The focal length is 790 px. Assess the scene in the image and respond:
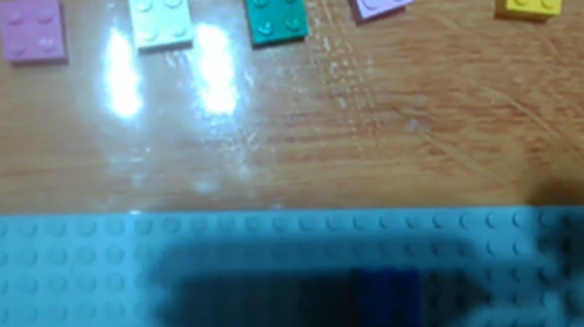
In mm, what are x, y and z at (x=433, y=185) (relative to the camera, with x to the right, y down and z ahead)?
(42, 7, 237)

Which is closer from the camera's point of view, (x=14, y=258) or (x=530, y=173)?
(x=14, y=258)

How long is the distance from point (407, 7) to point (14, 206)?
12.8 cm

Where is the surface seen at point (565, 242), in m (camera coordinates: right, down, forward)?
(0.082, 0.024, 0.239)

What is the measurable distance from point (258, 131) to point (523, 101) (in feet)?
0.265

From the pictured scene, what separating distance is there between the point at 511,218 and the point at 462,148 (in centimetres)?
2.5

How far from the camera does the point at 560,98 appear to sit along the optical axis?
242 mm

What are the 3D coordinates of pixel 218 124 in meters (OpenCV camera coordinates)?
(-0.021, -0.011, 0.229)

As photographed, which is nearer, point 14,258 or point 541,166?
point 14,258

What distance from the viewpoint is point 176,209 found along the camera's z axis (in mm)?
227

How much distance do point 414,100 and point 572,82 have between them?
0.049 metres

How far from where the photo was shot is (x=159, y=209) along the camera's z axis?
226mm

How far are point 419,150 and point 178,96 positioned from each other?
0.073 m

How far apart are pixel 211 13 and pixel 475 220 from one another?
9.8cm

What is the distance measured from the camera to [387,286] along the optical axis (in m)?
0.222

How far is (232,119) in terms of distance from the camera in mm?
229

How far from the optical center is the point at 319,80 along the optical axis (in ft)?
0.763

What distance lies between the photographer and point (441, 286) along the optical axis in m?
0.234

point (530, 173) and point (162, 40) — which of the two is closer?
point (162, 40)

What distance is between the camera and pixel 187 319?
0.225m

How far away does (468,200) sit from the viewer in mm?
238
